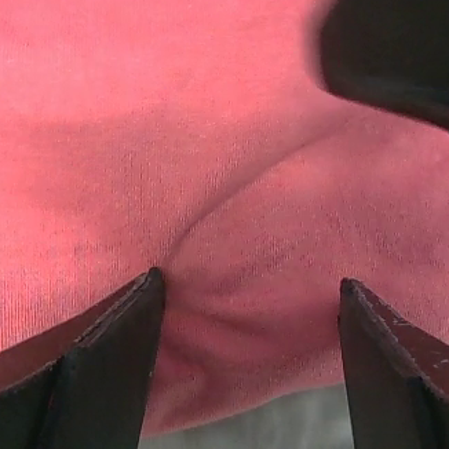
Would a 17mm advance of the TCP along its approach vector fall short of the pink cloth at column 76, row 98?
Yep.

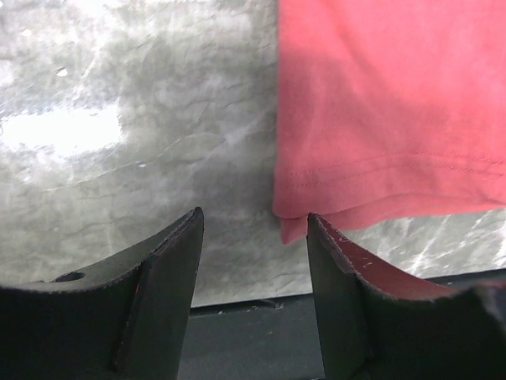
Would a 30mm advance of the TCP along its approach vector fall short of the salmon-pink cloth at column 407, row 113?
Yep.

